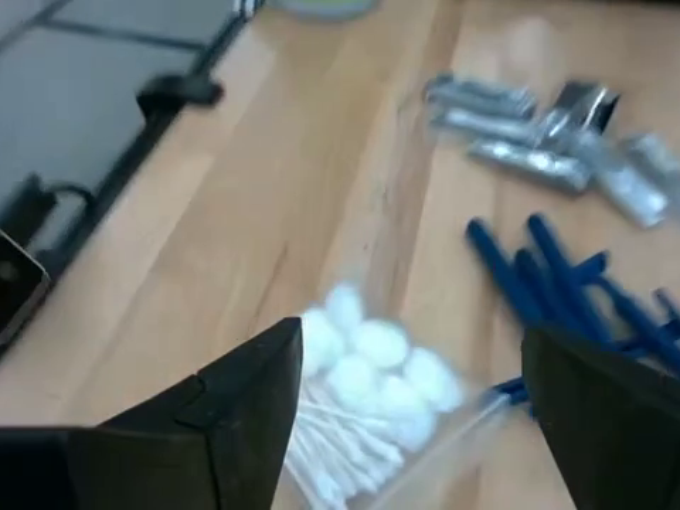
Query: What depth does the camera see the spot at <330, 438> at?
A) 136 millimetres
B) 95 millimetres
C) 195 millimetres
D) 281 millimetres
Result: C) 195 millimetres
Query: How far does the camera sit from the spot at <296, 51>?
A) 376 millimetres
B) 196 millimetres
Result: A) 376 millimetres
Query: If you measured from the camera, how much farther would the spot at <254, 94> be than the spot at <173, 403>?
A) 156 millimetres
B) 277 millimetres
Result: B) 277 millimetres
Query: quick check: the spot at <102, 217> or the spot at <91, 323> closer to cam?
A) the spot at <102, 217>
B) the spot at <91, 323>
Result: B) the spot at <91, 323>
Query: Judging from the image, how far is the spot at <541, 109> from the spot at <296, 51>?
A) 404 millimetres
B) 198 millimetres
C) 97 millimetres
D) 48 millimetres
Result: B) 198 millimetres
